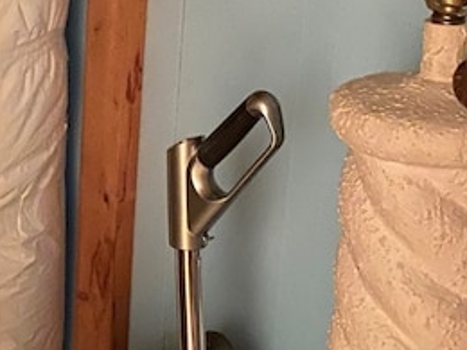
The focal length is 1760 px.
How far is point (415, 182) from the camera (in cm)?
185.9
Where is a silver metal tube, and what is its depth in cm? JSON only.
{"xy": [191, 311], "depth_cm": 222.7}
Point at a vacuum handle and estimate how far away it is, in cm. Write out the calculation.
Position in the image: (207, 160)
Edge pixels: (171, 245), (270, 94)
Size in the image = √((270 − 171)² + (245 − 94)²) = 181 px
Actual size ≈ 22.3 cm
Depth = focal length × actual size ÷ size in the image = 1760 × 22.3 ÷ 181 = 216.8 cm
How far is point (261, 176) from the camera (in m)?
2.33
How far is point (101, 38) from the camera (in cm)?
255.6
